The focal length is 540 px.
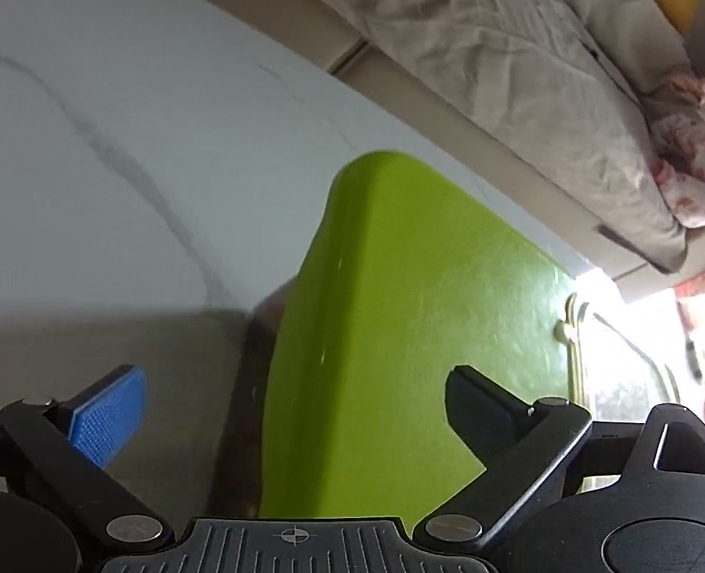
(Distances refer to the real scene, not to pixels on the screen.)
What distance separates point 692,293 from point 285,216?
166.0 centimetres

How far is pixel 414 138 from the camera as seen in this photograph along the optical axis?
56.4 centimetres

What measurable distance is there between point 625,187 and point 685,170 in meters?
0.35

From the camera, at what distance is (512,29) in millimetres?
912

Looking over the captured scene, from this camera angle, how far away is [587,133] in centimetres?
105.9

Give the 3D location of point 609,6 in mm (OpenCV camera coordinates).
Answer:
(804, -815, 1347)

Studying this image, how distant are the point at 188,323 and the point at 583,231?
48.10 inches

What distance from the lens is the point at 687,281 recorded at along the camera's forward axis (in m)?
1.52

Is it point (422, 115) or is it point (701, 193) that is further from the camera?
point (701, 193)

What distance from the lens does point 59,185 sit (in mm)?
283

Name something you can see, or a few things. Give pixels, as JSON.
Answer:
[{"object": "lime-green storage box", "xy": [408, 313]}]

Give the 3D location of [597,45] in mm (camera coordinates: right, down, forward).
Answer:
(778, -718, 1437)

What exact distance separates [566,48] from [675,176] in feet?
1.59

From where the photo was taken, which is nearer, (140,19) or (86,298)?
(86,298)

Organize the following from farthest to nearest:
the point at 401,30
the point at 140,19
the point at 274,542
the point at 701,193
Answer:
the point at 701,193, the point at 401,30, the point at 140,19, the point at 274,542

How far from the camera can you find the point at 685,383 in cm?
239.5

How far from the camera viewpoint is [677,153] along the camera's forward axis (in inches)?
53.66

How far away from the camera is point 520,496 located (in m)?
0.07
